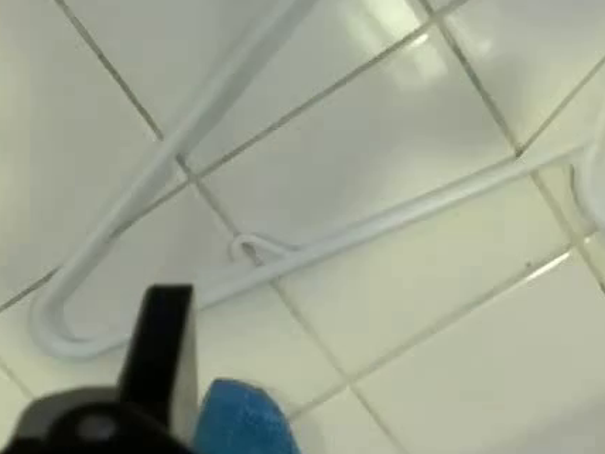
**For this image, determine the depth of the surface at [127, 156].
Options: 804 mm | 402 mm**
402 mm

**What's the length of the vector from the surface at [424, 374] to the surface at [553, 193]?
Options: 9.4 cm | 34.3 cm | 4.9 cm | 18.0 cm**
9.4 cm

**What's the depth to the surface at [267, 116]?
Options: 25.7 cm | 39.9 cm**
39.9 cm

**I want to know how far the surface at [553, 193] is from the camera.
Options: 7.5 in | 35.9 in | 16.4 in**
16.4 in

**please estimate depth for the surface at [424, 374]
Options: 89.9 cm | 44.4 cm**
44.4 cm

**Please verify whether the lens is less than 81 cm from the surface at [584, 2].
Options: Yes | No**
Yes

